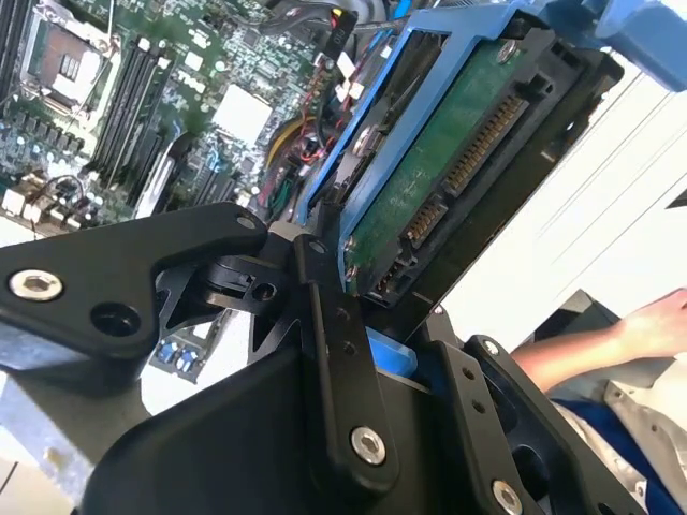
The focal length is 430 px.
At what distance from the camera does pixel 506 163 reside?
0.313 ft

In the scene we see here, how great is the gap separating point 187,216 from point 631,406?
1.200m

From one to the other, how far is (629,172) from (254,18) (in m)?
0.440

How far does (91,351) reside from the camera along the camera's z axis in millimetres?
61

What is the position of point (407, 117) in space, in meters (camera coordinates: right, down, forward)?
(0.020, -0.041, 0.127)

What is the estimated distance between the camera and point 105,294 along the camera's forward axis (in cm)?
7.0

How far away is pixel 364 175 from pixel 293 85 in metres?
0.316

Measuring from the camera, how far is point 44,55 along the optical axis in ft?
1.327

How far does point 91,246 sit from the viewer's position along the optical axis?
0.077 metres

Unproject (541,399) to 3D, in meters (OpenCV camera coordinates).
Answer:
(0.050, 0.036, 0.107)

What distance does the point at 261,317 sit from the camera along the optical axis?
0.111m

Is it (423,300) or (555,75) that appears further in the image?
(423,300)

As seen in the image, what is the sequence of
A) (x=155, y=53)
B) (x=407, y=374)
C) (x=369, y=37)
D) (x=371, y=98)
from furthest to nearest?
(x=155, y=53) → (x=369, y=37) → (x=371, y=98) → (x=407, y=374)

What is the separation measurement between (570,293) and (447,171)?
56.7cm

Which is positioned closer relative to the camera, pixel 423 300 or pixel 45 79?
pixel 423 300

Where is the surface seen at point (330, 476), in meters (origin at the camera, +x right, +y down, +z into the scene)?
(-0.002, 0.032, 0.062)

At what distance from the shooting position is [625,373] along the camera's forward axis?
1.064m

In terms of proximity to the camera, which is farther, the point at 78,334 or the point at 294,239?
the point at 294,239

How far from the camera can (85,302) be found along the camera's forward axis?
0.067 metres

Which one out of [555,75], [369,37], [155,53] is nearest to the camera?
[555,75]

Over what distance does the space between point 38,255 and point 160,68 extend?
0.406 m

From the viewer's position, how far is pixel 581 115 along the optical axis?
8.9cm

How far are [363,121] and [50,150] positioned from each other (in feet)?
1.401
